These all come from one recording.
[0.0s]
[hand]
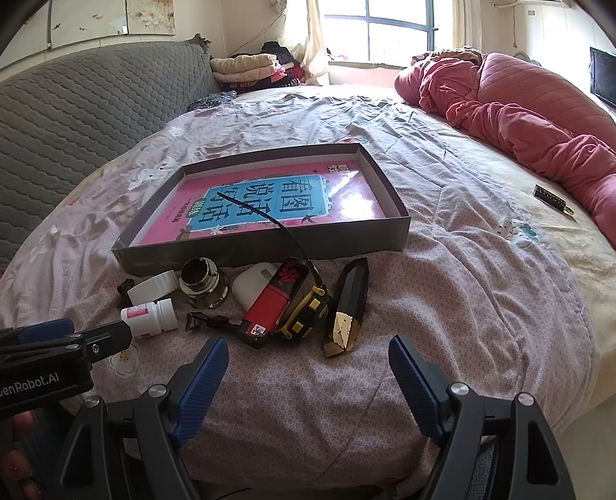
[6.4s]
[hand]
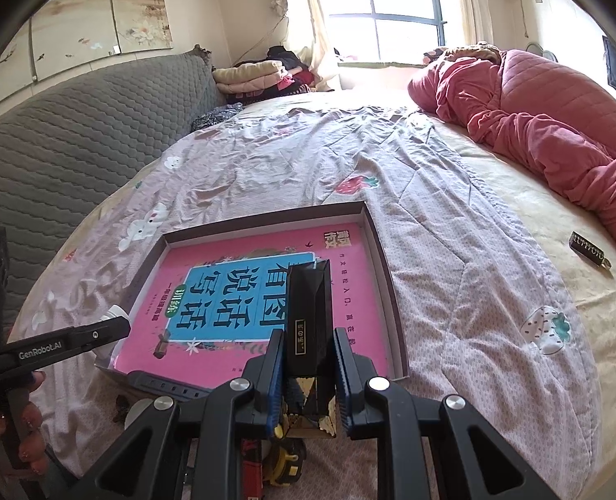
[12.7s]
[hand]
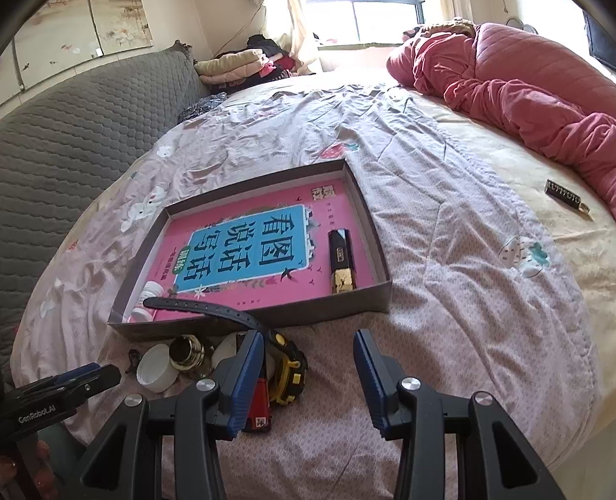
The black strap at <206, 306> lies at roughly 0.165 metres from the camera.
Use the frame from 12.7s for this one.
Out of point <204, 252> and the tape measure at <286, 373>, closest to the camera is the tape measure at <286, 373>.
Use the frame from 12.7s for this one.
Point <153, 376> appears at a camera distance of 0.182 metres.
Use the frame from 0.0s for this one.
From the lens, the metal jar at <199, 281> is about 0.190 metres away.
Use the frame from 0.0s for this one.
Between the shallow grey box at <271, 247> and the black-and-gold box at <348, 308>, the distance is 0.085 metres.
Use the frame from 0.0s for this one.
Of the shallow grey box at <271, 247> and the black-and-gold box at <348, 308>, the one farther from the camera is the shallow grey box.
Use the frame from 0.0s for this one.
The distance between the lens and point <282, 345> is 0.167 metres.
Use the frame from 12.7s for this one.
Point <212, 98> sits 1.353 metres from the camera.
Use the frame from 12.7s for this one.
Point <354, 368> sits 0.177 metres from the camera.
